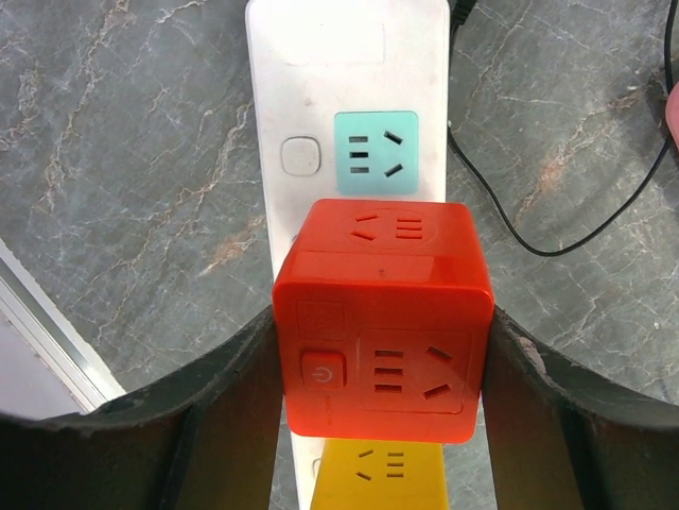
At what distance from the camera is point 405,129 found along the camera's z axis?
7.25 inches

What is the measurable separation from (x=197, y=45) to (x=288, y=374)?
6.29 inches

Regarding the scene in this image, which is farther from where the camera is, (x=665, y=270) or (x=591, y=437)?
(x=665, y=270)

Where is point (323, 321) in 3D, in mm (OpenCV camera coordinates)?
(-4, 18, 124)

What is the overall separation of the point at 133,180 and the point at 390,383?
17.6 cm

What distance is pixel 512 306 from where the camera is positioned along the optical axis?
0.770 feet

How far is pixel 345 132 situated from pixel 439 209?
2.20 inches

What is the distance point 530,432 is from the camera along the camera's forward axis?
86 millimetres

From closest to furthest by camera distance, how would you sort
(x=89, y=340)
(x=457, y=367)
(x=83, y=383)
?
(x=457, y=367) → (x=89, y=340) → (x=83, y=383)

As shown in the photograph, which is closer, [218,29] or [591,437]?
[591,437]

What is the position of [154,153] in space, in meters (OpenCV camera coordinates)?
(-0.089, -0.049, 0.234)

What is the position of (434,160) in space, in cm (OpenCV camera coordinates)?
(4.0, -3.9, 18.7)

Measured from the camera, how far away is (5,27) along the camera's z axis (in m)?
0.22

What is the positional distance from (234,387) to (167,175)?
0.566 feet

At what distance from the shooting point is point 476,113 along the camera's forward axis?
8.09 inches

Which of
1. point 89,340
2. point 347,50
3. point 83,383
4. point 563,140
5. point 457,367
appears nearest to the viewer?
point 457,367

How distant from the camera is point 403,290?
117 millimetres

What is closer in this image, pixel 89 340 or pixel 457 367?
pixel 457 367

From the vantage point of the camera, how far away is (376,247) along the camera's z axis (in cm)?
13.4

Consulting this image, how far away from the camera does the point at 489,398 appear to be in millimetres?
120

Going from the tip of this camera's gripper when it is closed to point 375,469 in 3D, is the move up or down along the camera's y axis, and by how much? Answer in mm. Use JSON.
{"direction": "down", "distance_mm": 79}

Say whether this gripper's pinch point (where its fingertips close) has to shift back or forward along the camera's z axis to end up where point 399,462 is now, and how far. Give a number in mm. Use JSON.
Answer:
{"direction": "forward", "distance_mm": 62}

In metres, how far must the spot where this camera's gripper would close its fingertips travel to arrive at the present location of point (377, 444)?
0.10

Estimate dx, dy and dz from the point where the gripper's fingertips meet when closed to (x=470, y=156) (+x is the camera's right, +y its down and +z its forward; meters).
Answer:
(0.048, -0.066, 0.064)

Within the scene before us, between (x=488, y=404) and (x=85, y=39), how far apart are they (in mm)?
231

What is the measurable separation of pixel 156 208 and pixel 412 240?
15.6 cm

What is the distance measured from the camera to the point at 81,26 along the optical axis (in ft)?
0.72
